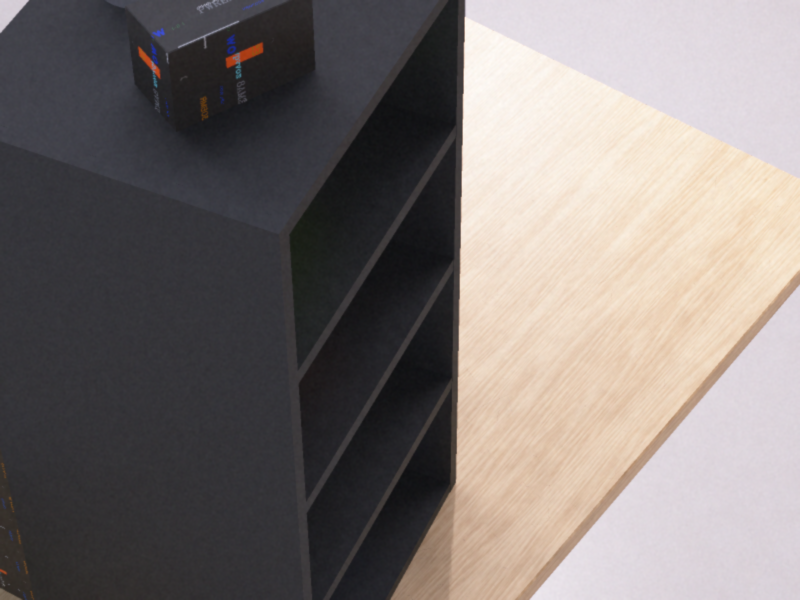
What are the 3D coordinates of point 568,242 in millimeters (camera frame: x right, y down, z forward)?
(195, -67, 2598)

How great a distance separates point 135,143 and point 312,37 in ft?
0.524

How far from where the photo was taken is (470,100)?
9.056 feet

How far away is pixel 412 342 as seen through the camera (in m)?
2.205

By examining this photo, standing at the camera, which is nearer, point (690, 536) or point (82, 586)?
point (82, 586)

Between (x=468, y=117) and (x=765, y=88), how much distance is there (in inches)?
46.28

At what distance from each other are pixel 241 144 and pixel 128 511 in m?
0.452

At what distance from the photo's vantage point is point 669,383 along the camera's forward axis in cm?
245.4

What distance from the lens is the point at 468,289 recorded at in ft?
8.364

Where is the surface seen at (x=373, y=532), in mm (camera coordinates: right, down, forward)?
(-27, 239, 2303)

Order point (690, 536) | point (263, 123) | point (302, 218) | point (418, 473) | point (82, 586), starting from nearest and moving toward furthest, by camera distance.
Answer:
point (263, 123) → point (302, 218) → point (82, 586) → point (418, 473) → point (690, 536)

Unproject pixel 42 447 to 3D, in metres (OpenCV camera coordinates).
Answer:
(-0.318, 0.131, 1.994)

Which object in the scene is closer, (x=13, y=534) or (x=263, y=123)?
(x=263, y=123)

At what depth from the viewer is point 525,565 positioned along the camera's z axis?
2.293 metres

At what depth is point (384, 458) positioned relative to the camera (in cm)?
215.0

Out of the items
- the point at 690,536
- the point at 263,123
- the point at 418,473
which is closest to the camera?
the point at 263,123

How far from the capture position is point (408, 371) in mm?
2223

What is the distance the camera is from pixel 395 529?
2.306 meters

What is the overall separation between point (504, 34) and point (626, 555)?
43.68 inches

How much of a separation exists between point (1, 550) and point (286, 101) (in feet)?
2.295

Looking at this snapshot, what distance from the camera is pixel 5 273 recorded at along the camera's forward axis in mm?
1826

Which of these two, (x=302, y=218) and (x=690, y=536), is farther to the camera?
(x=690, y=536)

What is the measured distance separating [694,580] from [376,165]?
4.437 ft
